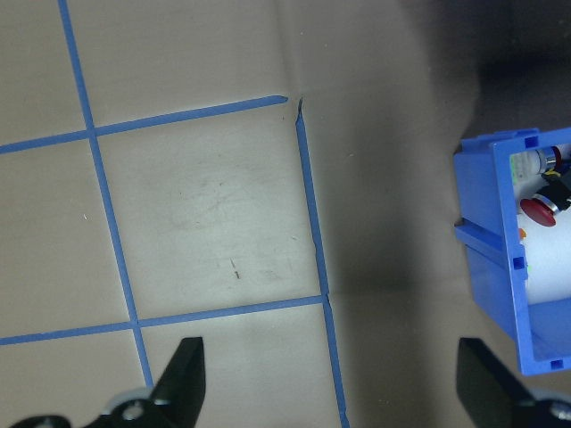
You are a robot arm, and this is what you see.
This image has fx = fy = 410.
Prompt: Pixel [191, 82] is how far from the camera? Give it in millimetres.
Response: Pixel [191, 82] is at a depth of 464 mm.

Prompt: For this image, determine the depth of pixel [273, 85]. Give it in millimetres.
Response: The distance from the camera to pixel [273, 85] is 459 mm.

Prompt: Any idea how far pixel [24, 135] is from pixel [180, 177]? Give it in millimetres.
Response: A string stretched from pixel [24, 135] to pixel [180, 177] would measure 192 mm.

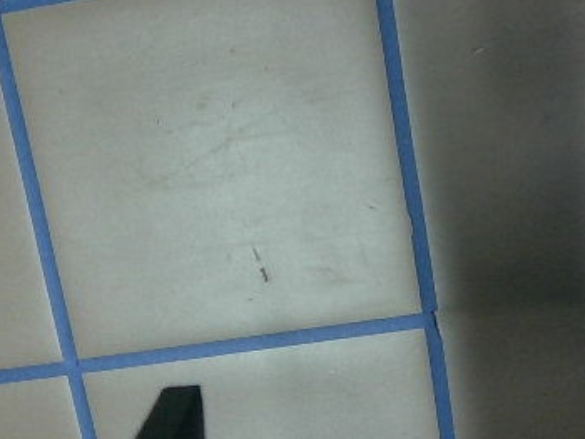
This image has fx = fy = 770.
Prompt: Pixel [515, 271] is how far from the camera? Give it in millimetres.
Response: Pixel [515, 271] is at a depth of 478 mm.

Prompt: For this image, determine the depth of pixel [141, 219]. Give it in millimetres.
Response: The distance from the camera to pixel [141, 219] is 507 mm.

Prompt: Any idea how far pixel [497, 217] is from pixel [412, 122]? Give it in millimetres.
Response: A string stretched from pixel [497, 217] to pixel [412, 122] would measure 80 mm.

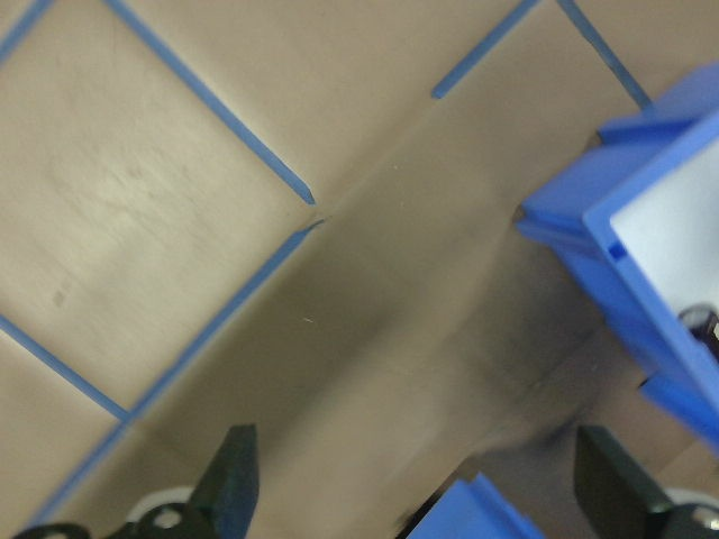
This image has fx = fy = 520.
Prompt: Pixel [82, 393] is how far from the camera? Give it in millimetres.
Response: Pixel [82, 393] is at a depth of 424 mm.

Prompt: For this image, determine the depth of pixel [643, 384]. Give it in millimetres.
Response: The distance from the camera to pixel [643, 384] is 454 mm.

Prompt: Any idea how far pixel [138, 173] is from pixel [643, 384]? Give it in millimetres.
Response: A string stretched from pixel [138, 173] to pixel [643, 384] would measure 454 mm.

